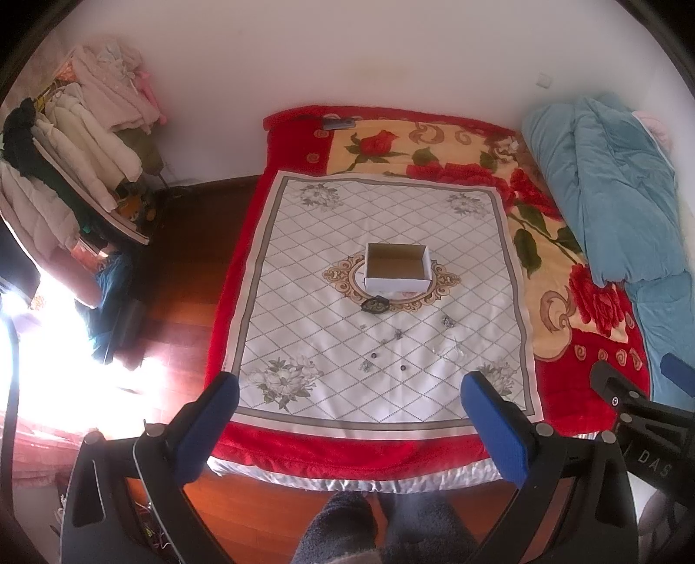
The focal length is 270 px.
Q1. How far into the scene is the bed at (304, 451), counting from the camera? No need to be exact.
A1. The depth is 55 centimetres.

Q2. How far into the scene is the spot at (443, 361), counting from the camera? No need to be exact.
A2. The depth is 64 centimetres.

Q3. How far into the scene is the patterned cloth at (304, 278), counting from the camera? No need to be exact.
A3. The depth is 77 centimetres.

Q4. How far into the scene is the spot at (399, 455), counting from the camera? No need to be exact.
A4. The depth is 54 centimetres.

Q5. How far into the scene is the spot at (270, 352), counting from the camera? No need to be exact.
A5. The depth is 67 centimetres.

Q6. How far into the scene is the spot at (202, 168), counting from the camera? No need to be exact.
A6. The depth is 147 centimetres.

